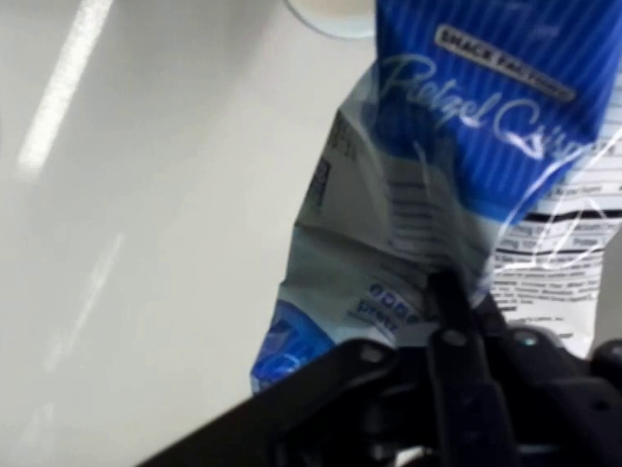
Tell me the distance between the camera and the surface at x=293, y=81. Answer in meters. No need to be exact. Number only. 0.40
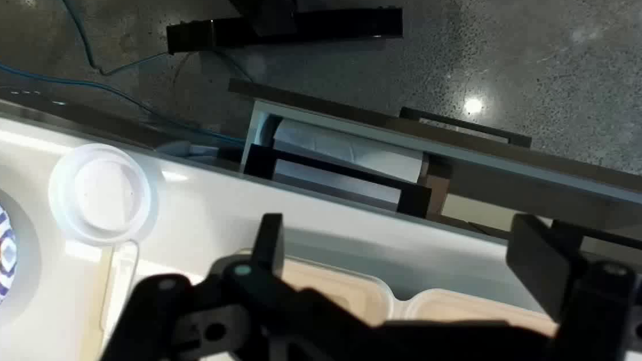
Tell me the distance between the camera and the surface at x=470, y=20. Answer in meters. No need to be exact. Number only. 1.13
